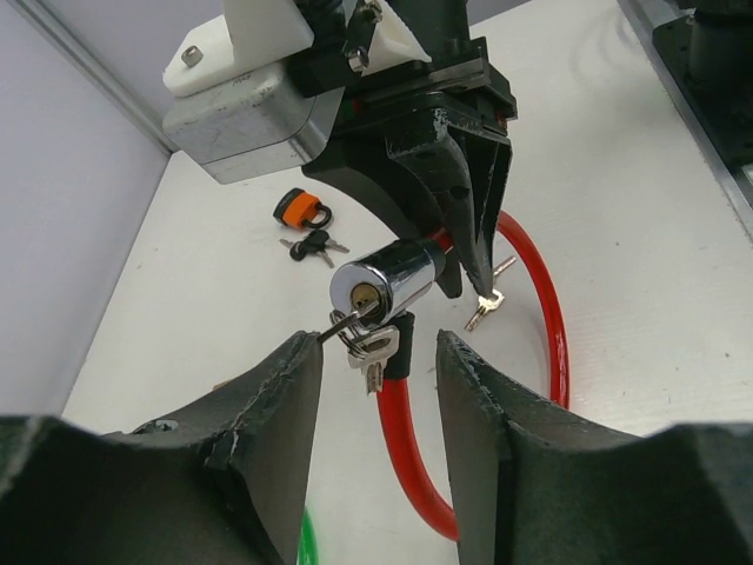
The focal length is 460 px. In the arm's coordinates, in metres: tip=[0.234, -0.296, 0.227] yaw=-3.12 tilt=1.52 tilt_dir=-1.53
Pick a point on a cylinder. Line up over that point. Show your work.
Cylinder: pixel (382, 283)
Spot straight below the gripper: (390, 356)
Offset right in the picture ≈ 0.005 m
Offset up in the picture ≈ 0.018 m
Picture right, in the arm's axes = (cos(yaw), sin(yaw)) = (cos(-3.12), sin(-3.12)) = (-1.000, -0.022)
Picture up, in the arm's axes = (-sin(yaw), cos(yaw)) = (0.022, -1.000)
Move = offset right · picture right + offset up · picture up = 0.005 · (-1.000, -0.022) + 0.018 · (0.022, -1.000) = (-0.005, -0.018) m
Target = tip + move = (0.234, -0.296) + (-0.005, -0.018) = (0.229, -0.314) m
Length of the move = √((-0.005)² + (-0.018)²) = 0.019 m
Already lined up (within 0.02 m)? 0.019 < 0.02, so yes
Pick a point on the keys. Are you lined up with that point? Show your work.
Keys: pixel (370, 345)
Spot straight below the gripper: (390, 356)
Offset right in the picture ≈ -0.006 m
Offset up in the picture ≈ 0.004 m
Picture right, in the arm's axes = (cos(yaw), sin(yaw)) = (cos(-3.12), sin(-3.12)) = (-1.000, -0.022)
Picture up, in the arm's axes = (-sin(yaw), cos(yaw)) = (0.022, -1.000)
Move = offset right · picture right + offset up · picture up = -0.006 · (-1.000, -0.022) + 0.004 · (0.022, -1.000) = (0.006, -0.004) m
Target = tip + move = (0.234, -0.296) + (0.006, -0.004) = (0.240, -0.300) m
Length of the move = √(0.006² + (-0.004)²) = 0.007 m
Lined up (within 0.02 m)? 0.007 < 0.02, so yes
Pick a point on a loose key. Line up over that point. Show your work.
Loose key: pixel (486, 308)
Spot straight below the gripper: (390, 356)
Offset right in the picture ≈ -0.002 m
Offset up in the picture ≈ 0.136 m
Picture right, in the arm's axes = (cos(yaw), sin(yaw)) = (cos(-3.12), sin(-3.12)) = (-1.000, -0.022)
Picture up, in the arm's axes = (-sin(yaw), cos(yaw)) = (0.022, -1.000)
Move = offset right · picture right + offset up · picture up = -0.002 · (-1.000, -0.022) + 0.136 · (0.022, -1.000) = (0.005, -0.136) m
Target = tip + move = (0.234, -0.296) + (0.005, -0.136) = (0.239, -0.432) m
Length of the move = √(0.005² + (-0.136)²) = 0.136 m
Already lined up (within 0.02 m)? 0.136 ≥ 0.02, so no
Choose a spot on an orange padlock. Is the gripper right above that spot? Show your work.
Orange padlock: pixel (305, 210)
Spot straight below the gripper: (390, 356)
Offset right in the picture ≈ -0.179 m
Offset up in the picture ≈ 0.306 m
Picture right, in the arm's axes = (cos(yaw), sin(yaw)) = (cos(-3.12), sin(-3.12)) = (-1.000, -0.022)
Picture up, in the arm's axes = (-sin(yaw), cos(yaw)) = (0.022, -1.000)
Move = offset right · picture right + offset up · picture up = -0.179 · (-1.000, -0.022) + 0.306 · (0.022, -1.000) = (0.186, -0.302) m
Target = tip + move = (0.234, -0.296) + (0.186, -0.302) = (0.420, -0.598) m
Length of the move = √(0.186² + (-0.302)²) = 0.355 m
Lined up (within 0.02 m)? 0.355 ≥ 0.02, so no
